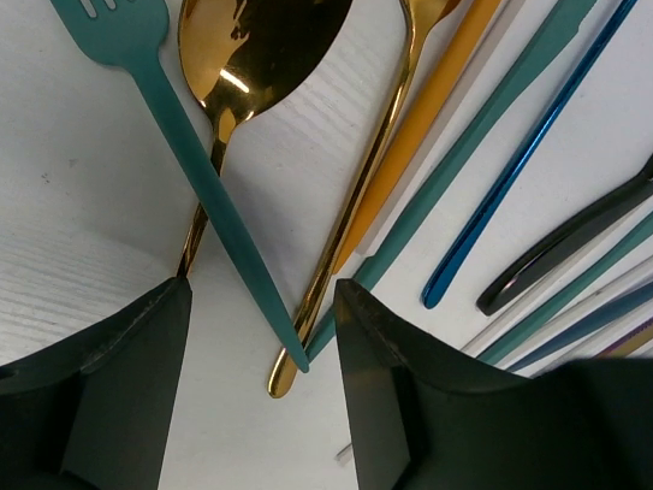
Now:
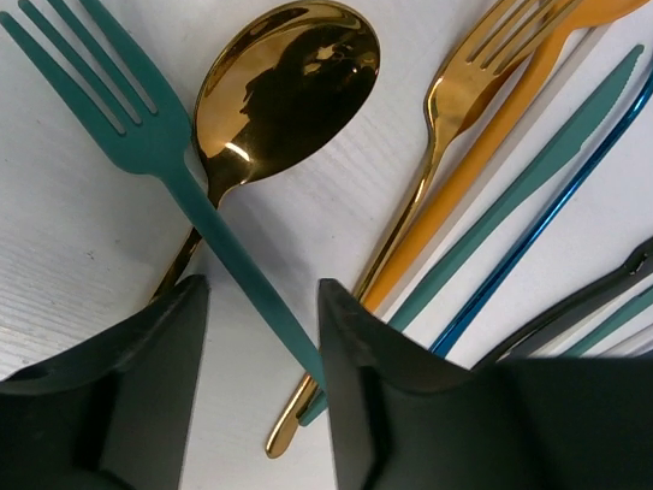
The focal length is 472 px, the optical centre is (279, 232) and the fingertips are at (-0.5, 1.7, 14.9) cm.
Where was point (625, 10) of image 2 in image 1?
out of view
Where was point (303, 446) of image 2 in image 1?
[308, 384]
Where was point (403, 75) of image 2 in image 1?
out of view
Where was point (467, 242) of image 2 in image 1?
[461, 148]
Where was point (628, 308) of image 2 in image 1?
[650, 221]
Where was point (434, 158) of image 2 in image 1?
[413, 48]
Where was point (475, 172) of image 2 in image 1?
[462, 62]
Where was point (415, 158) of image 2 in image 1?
[394, 50]
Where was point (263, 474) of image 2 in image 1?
[268, 415]
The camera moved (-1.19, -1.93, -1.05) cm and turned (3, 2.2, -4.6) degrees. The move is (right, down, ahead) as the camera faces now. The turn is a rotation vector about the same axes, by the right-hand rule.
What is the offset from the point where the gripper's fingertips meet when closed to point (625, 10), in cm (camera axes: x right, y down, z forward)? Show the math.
In image 1: out of view, so can't triangulate
Depth ~ 13.9 cm
Right of the camera ~ 10.4 cm
Down from the camera ~ -6.6 cm
From the fingertips = (right, down, depth) - fingertips = (10.4, -6.6, 13.9) - (-0.5, 1.7, 14.9) = (10.9, -8.3, -1.0) cm
Between the fingers? no
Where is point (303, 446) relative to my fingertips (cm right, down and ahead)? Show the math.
In image 1: (308, 384)
Lens distortion: small
Without the rotation = (308, 384) rotated by (-3, -2.2, 4.6) degrees = (277, 413)
Shift in y = 413 - 446 = -33 px
Pixels from centre = 413 - 232 = 181 px
Depth = (focal length * move down - pixels from centre * move ahead) / shift = (472 * (-1.93) - 181 * (-1.05)) / (-33) = (-910.96 - (-190.05)) / (-33) = -720.91 / (-33) = 21.8 cm
Right of the camera = (x - centre x) * depth / focal length = (303 - 279) * 21.8 / 472 = 1.1 cm
Down from the camera = (y - centre y) * depth / focal length = (446 - 232) * 21.8 / 472 = 9.9 cm
From the fingertips = (right, down, depth) - fingertips = (1.1, 9.9, 21.8) - (-0.5, 1.7, 14.9) = (1.6, 8.2, 6.9) cm
Between the fingers? no
